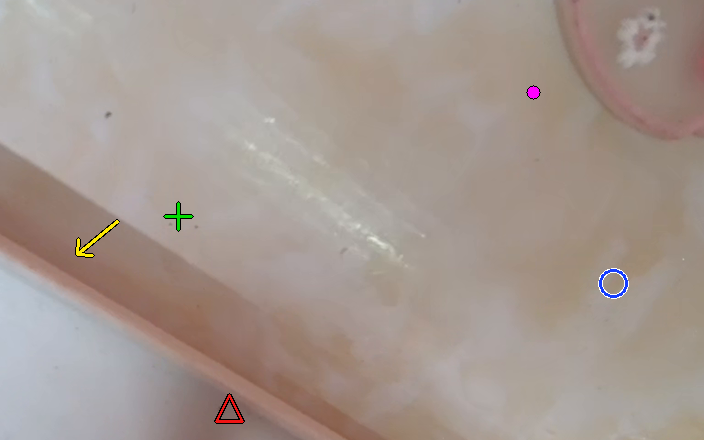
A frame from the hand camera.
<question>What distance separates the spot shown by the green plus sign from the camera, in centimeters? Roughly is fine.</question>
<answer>Estimated at 12 cm.</answer>
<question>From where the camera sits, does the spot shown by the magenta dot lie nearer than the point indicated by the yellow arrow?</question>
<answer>No</answer>
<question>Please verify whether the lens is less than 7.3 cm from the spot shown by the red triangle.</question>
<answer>No</answer>
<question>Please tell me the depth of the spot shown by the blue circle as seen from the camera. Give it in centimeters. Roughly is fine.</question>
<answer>Approximately 15 cm.</answer>
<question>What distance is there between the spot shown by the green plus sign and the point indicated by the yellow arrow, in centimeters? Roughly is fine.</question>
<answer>About 2 cm, straight-line.</answer>
